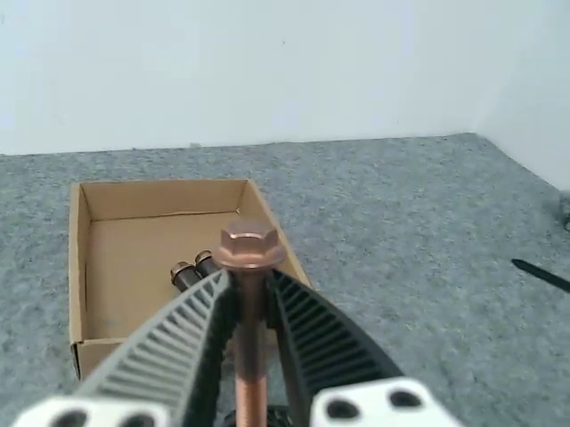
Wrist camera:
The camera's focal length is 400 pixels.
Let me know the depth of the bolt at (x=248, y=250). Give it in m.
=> The depth is 0.113 m.
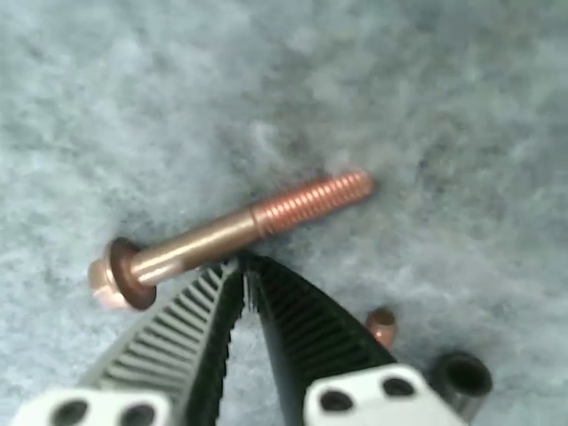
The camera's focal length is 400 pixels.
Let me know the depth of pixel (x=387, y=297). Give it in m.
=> The depth is 0.133 m.
